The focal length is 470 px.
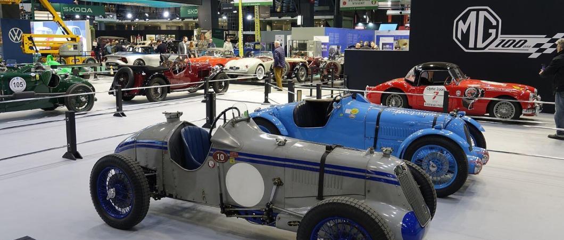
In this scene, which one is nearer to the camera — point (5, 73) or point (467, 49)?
point (5, 73)

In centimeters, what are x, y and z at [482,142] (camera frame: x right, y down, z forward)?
(277, 31, 653)

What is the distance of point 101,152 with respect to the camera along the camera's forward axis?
292 inches

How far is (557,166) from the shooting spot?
691cm

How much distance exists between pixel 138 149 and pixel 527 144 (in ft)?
22.4

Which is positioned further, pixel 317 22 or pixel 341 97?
pixel 317 22

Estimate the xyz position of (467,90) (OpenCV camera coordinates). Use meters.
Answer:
(4.10, -0.65, 10.47)

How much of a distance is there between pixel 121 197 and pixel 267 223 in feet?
4.89

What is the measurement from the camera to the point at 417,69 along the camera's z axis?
1099 centimetres

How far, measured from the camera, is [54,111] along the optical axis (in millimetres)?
11477

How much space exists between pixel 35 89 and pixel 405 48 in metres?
15.7

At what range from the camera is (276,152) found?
3.96 m

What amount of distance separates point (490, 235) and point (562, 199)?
169 cm

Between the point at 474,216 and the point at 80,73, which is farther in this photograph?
the point at 80,73

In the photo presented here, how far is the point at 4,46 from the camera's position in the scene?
63.8 feet

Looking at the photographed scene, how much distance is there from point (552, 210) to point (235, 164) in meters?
3.52

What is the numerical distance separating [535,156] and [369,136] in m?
2.68

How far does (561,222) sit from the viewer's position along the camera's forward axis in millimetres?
4777

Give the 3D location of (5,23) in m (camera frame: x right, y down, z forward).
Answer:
(-11.36, -3.97, 19.44)

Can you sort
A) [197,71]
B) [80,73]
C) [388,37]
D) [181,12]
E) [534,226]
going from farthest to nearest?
[181,12]
[388,37]
[80,73]
[197,71]
[534,226]

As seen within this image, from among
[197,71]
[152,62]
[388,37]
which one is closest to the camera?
[197,71]

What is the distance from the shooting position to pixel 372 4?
92.8 feet

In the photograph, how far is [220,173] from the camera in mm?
4188
